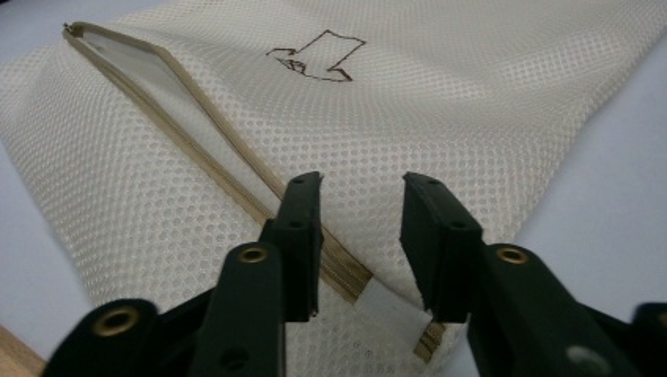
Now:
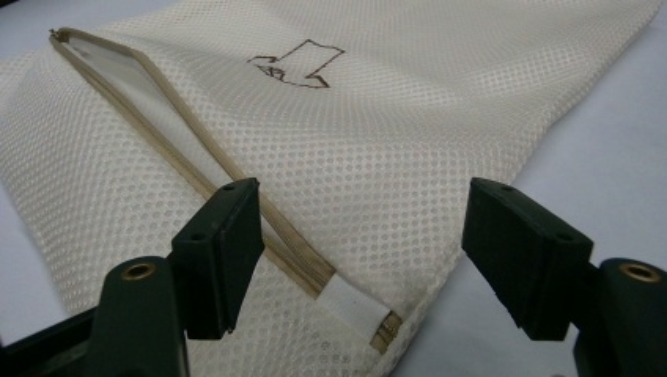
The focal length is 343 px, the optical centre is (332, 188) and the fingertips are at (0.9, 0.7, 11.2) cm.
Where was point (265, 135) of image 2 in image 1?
[295, 135]
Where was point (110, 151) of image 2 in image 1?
[138, 153]
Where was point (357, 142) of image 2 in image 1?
[391, 140]
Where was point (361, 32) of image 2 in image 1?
[381, 21]
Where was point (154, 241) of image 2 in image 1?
[188, 247]
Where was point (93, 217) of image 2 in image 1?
[124, 223]
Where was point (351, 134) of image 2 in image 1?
[384, 132]
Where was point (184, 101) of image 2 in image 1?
[210, 99]
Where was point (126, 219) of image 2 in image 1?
[158, 224]
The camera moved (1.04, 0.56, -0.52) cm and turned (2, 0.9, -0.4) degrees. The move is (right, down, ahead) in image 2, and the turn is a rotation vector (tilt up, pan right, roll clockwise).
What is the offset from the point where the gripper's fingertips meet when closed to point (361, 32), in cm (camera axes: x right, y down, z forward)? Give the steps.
Match in image 1: (381, 21)
Lens distortion: small
With the camera's turn undone = (381, 21) rotated by (-2, -0.9, 0.4) degrees = (376, 36)
Parallax in x = 376 - 361 = 15 px
Pixels from centre = 376 - 332 = 44 px
Depth = (focal length * move right - pixels from centre * move ahead) / parallax = (343 * 1.04 - 44 * (-0.52)) / 15 = (356.72 - (-22.88)) / 15 = 379.6 / 15 = 25.3 cm
Right of the camera = (x - centre x) * depth / focal length = (361 - 332) * 25.3 / 343 = 2.1 cm
Down from the camera = (y - centre y) * depth / focal length = (32 - 188) * 25.3 / 343 = -11.5 cm
Offset = (right, down, depth) - fingertips = (2.1, -11.5, 25.3) - (0.9, 0.7, 11.2) = (1.2, -12.2, 14.1) cm
Would closing now pinch that exact spot? no
